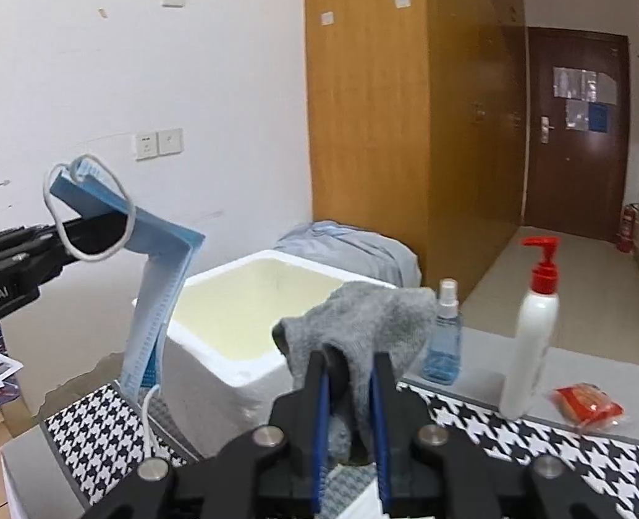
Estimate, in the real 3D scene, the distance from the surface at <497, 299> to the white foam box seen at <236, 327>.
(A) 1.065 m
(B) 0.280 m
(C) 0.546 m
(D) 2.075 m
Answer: (D) 2.075 m
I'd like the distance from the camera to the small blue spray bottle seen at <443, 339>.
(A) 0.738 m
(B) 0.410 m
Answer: (B) 0.410 m
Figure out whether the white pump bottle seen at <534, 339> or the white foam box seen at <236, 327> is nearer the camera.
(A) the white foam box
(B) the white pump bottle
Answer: (B) the white pump bottle
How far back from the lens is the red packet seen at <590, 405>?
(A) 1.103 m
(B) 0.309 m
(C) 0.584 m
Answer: (B) 0.309 m
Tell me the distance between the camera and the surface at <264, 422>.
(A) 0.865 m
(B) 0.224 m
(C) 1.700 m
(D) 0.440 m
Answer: (B) 0.224 m
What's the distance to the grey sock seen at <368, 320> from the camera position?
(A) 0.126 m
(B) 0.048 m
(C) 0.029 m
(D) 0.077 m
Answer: (A) 0.126 m
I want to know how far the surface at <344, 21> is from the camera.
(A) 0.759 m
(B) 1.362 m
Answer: (B) 1.362 m
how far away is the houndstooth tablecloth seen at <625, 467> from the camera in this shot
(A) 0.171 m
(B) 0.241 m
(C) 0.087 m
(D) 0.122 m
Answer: (B) 0.241 m
